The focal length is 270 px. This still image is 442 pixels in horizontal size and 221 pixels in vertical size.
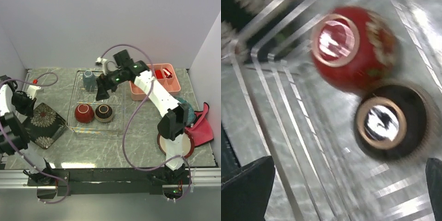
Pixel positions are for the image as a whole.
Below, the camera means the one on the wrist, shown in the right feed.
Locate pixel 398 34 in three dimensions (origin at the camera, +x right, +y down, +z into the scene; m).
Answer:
(0.095, -0.108, 0.381)

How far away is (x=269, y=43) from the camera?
0.466 meters

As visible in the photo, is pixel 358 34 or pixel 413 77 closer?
pixel 358 34

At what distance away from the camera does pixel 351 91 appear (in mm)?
360

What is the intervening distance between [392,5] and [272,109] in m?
0.260

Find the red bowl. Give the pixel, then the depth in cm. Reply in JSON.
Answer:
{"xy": [353, 47], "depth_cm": 31.1}

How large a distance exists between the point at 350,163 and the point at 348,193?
4.7 centimetres

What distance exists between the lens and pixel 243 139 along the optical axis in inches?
20.26

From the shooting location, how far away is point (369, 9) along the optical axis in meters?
0.404

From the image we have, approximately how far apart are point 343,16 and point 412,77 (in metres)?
0.127

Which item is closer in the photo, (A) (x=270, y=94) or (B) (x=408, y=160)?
(B) (x=408, y=160)

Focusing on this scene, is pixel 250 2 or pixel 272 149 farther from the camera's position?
pixel 250 2

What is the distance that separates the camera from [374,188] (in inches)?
15.18

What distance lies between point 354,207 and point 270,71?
27.5 centimetres

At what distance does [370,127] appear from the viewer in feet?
0.983

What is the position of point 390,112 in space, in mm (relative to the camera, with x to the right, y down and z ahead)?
(64, 2, 289)

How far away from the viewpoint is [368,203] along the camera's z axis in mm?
389

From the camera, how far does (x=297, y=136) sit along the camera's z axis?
0.456m
